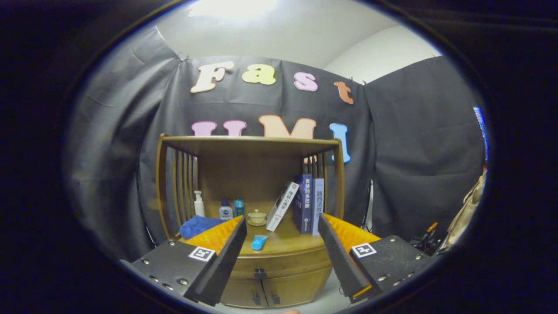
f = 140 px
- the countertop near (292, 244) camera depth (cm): 40.4
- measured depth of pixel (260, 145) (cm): 44.3
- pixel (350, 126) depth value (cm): 100.8
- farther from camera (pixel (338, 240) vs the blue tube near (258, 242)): blue tube near (258, 242)
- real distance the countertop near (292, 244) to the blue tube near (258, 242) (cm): 11.3
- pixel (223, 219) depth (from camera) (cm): 52.7
